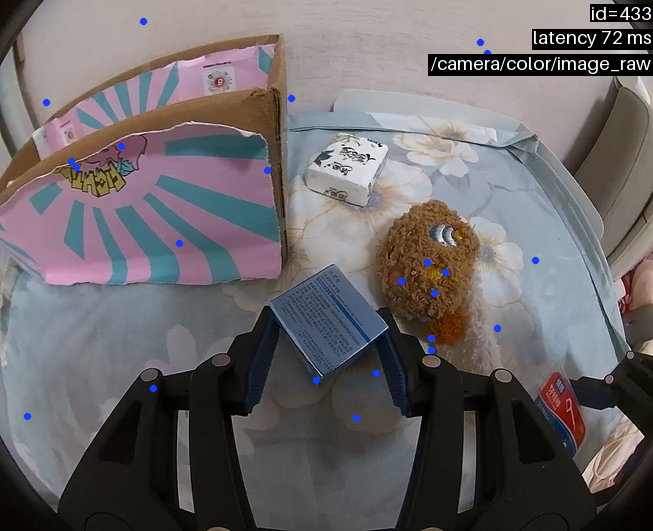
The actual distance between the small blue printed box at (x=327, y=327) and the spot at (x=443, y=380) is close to 0.047 m.
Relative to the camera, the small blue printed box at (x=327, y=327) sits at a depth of 0.093 m.
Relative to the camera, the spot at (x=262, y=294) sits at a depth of 0.146 m.
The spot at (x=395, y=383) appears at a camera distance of 0.075 m.
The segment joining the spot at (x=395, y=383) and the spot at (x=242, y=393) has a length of 0.048 m.
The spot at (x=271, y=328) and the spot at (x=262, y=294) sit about 0.056 m from each other.
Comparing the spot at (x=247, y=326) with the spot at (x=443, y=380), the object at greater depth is the spot at (x=247, y=326).
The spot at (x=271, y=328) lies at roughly 0.093 m from the camera.
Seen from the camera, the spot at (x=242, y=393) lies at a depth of 0.061 m.
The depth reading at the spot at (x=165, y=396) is 0.058 m.
